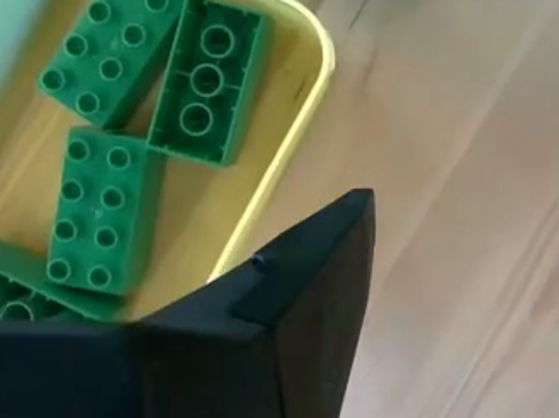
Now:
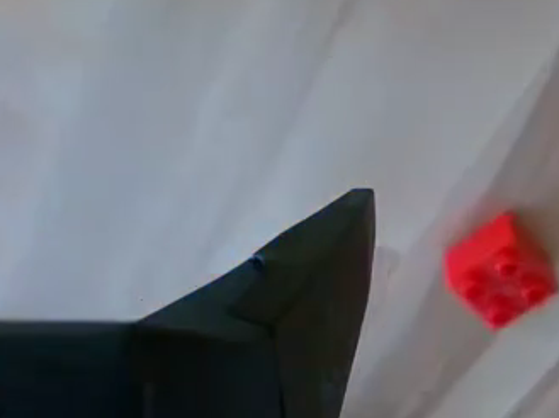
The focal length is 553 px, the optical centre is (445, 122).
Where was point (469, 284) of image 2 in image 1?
out of view
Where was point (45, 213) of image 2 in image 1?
out of view
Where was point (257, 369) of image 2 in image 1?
on the gripper
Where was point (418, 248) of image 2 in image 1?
out of view
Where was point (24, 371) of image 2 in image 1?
on the gripper
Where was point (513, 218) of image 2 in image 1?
out of view
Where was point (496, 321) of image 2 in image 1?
out of view
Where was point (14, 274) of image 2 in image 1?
out of view
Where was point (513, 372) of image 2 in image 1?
out of view
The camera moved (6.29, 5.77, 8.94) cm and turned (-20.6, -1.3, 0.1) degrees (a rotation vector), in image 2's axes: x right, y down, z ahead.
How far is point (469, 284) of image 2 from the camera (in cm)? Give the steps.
In image 1: out of view, so can't triangulate
Estimated depth ≈ 20.4 cm
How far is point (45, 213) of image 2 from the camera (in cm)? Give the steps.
In image 1: out of view, so can't triangulate
Estimated depth ≈ 20.8 cm
